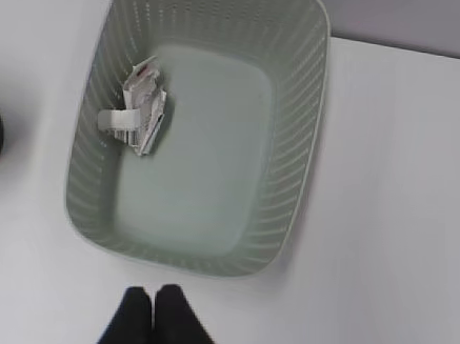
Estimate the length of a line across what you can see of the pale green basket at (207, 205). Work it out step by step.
Actual size ≈ 15.3 cm
Opposite edges: (85, 96), (313, 143)
Size in the image = √((313 - 85)² + (143 - 96)²) = 233 px
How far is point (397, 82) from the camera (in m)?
0.408
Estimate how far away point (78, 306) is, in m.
0.392
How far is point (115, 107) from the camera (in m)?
0.386
